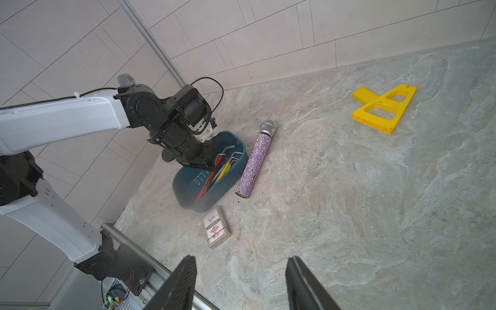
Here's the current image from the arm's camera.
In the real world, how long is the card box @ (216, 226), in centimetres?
~8.6 centimetres
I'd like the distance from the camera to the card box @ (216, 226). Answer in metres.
~0.449 metres
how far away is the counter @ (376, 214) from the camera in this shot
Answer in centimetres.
~32.3 centimetres
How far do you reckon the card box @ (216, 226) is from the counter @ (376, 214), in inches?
~13.7 inches
